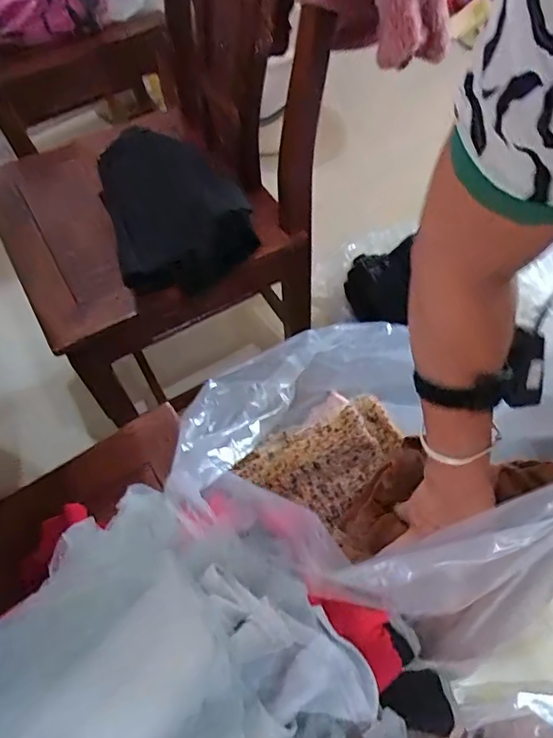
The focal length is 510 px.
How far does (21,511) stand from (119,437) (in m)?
0.13

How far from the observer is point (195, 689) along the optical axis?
25.3 centimetres

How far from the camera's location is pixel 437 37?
57.4 cm

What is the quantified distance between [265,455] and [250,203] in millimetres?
416

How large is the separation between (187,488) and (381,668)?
0.22 meters

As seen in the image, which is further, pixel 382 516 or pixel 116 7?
pixel 116 7

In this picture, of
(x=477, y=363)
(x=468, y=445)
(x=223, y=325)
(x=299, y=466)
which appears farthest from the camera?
(x=223, y=325)

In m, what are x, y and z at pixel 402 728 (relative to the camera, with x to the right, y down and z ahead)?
(0.076, 0.217, 0.292)

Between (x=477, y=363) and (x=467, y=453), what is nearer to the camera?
(x=477, y=363)

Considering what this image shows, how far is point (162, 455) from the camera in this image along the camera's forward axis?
2.029ft

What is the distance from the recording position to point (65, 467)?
0.61m

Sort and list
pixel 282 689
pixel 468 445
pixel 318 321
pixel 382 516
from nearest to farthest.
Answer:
pixel 282 689
pixel 468 445
pixel 382 516
pixel 318 321

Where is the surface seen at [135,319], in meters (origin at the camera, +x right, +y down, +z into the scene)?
(-0.209, -0.071, 0.766)

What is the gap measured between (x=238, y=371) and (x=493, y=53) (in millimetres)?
404

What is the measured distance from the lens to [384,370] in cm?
60.6

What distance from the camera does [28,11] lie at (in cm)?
116.0

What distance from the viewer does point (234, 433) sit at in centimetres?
53.2

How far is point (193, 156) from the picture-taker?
88.4cm

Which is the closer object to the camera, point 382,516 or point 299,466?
point 382,516

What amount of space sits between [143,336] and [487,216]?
57.8 centimetres

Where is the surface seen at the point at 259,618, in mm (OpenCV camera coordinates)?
(-10, 147, 291)

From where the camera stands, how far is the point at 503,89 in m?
0.25

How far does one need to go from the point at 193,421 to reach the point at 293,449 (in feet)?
0.47
